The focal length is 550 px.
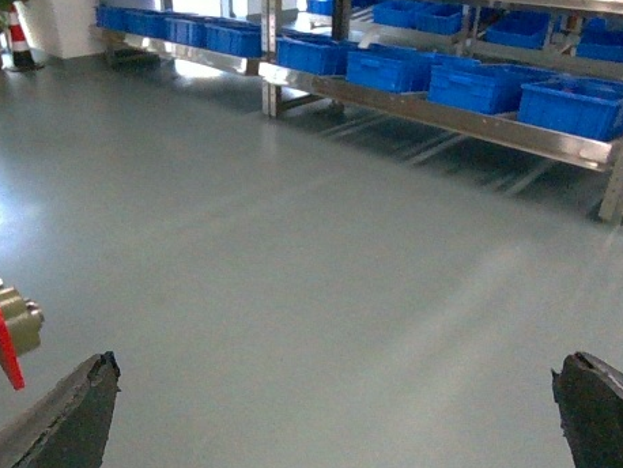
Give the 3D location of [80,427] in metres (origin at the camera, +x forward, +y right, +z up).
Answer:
(0.081, -0.035, -0.030)

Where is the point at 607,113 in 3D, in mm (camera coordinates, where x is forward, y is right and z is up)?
(2100, 1099, 448)

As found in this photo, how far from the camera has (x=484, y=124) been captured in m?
2.384

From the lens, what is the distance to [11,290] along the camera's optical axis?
50.9 cm

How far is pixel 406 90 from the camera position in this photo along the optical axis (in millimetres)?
2679

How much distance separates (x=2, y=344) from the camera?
1.535 ft

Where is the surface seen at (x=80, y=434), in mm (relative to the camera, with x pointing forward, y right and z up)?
(81, -35, -31)

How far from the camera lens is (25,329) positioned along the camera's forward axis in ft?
1.603

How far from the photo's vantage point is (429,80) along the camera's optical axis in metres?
2.825

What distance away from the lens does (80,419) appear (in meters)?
0.081

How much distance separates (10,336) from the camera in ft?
1.536

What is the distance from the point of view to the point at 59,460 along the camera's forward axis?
7.5 cm
